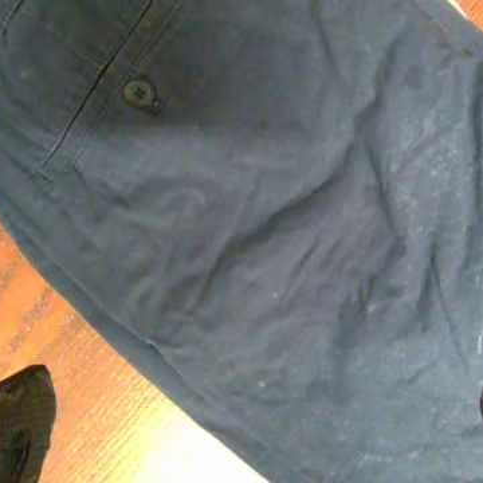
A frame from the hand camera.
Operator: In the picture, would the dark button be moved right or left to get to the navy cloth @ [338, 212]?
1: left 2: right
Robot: 2
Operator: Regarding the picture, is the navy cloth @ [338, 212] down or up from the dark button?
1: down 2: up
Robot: 1
